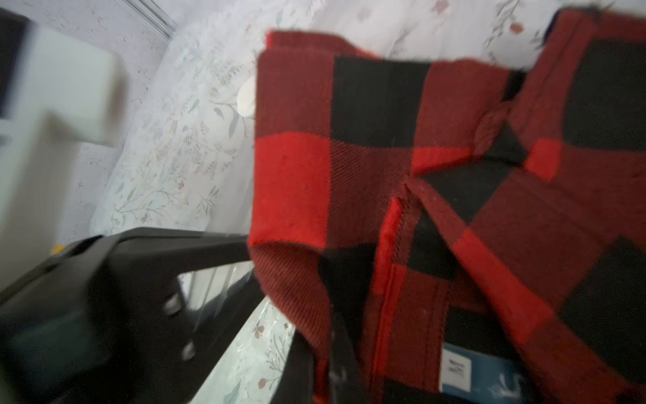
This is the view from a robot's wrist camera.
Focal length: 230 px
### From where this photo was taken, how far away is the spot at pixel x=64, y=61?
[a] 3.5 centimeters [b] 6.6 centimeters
[b]

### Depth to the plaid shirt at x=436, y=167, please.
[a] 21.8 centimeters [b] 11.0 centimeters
[b]

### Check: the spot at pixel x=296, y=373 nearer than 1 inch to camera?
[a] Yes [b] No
[b]

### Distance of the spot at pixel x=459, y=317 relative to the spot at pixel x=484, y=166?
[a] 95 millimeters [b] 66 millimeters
[b]

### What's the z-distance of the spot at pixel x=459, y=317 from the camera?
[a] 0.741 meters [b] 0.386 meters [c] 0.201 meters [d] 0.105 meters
[d]

